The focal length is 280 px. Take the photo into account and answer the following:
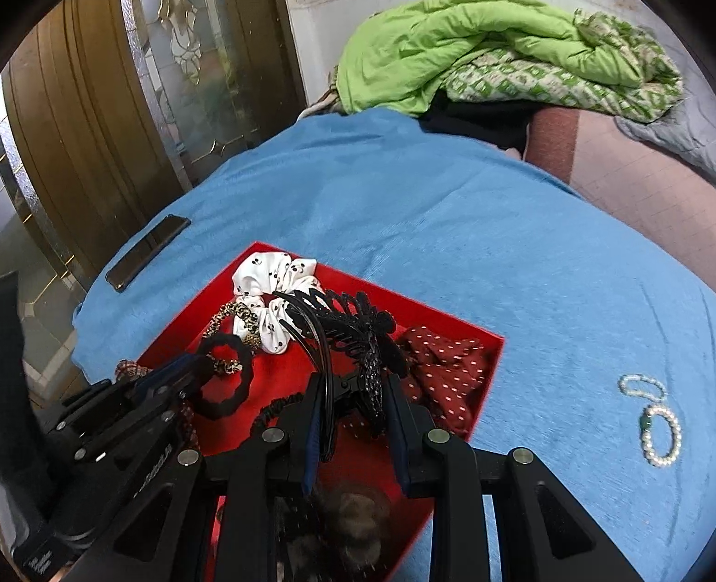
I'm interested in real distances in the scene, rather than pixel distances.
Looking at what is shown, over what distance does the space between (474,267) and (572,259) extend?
0.458ft

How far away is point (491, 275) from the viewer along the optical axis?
25.4 cm

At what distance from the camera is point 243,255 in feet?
0.812

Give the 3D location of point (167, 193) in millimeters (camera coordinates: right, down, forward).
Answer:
(-604, -322, 713)

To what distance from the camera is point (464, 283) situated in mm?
250

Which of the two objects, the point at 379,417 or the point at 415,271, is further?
the point at 415,271

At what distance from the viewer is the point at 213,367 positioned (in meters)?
0.167

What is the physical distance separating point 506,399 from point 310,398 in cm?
15.5

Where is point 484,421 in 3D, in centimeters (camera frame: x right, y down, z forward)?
(8.8, 8.9, 16.6)

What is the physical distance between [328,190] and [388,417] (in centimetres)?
34.1

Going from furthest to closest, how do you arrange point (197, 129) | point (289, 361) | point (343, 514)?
point (197, 129) > point (289, 361) > point (343, 514)

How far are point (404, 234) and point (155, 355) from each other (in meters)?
0.273

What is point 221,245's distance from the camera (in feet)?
1.059

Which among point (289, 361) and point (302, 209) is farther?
point (302, 209)

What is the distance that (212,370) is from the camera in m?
0.166

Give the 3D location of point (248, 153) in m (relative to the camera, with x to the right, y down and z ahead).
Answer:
(-0.235, -0.303, 0.531)

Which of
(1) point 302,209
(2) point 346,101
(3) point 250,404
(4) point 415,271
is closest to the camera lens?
(3) point 250,404

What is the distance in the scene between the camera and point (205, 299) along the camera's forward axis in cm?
22.5

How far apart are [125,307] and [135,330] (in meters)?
0.060

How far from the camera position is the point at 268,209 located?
1.189 feet

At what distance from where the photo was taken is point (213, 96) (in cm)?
67.8

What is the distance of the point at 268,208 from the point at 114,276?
26.6 cm
